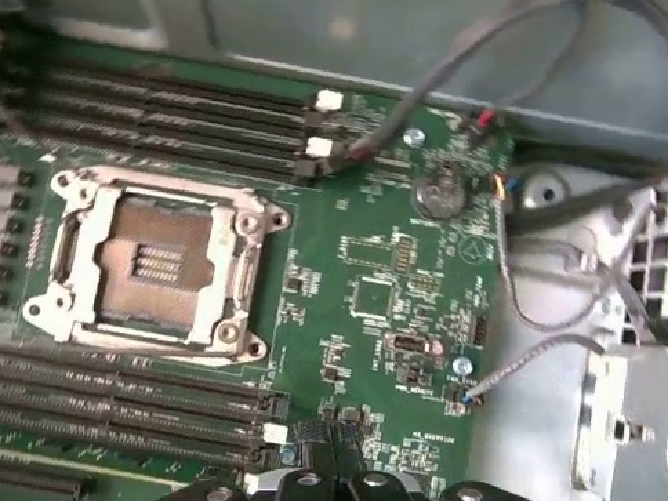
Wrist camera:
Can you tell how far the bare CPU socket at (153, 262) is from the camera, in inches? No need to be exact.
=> approx. 9 in
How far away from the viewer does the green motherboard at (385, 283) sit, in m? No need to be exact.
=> approx. 0.24 m
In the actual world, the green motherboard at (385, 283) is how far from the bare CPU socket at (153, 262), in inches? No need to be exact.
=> approx. 4 in
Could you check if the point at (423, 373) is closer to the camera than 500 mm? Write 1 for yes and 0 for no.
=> 1
